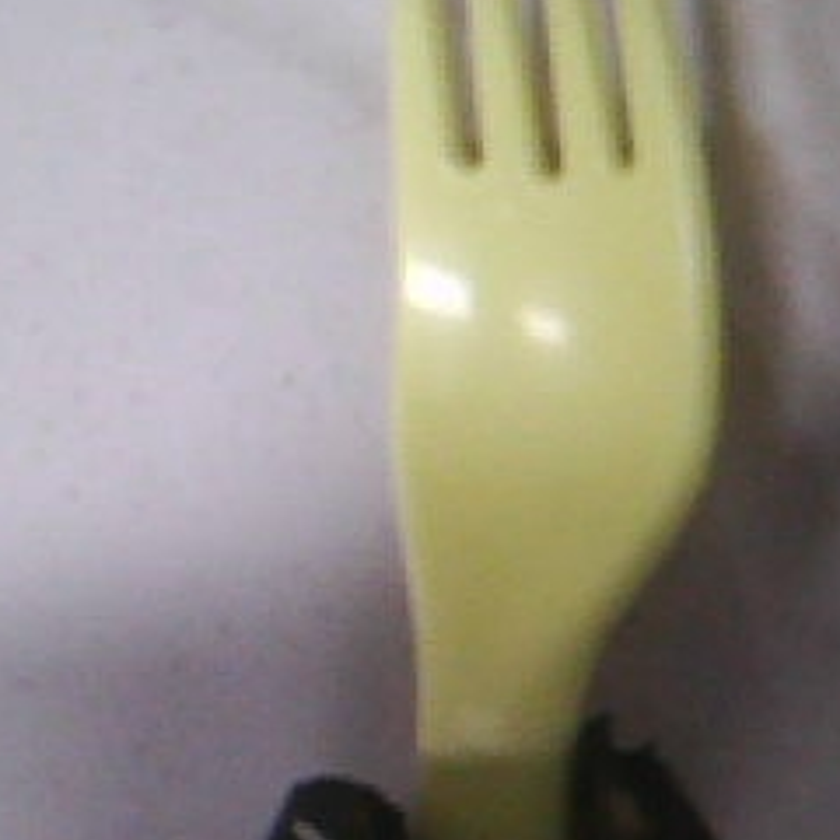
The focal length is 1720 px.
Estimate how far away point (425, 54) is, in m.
0.116
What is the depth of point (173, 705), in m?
0.133
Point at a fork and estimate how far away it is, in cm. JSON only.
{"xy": [554, 229], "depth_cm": 11.3}
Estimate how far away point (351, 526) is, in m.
0.129
